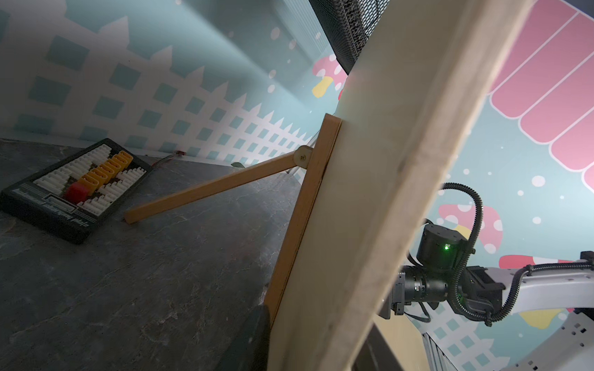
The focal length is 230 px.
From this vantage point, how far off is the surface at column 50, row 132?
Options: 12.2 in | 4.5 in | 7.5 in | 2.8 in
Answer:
12.2 in
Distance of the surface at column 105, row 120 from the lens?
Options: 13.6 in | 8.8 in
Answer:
13.6 in
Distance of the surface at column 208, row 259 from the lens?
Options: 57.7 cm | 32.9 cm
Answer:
32.9 cm
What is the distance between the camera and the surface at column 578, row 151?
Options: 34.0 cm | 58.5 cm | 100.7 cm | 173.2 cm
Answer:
58.5 cm
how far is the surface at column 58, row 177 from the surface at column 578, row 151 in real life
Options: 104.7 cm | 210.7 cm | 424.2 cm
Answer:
104.7 cm
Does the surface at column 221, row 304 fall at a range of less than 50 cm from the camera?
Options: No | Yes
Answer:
Yes
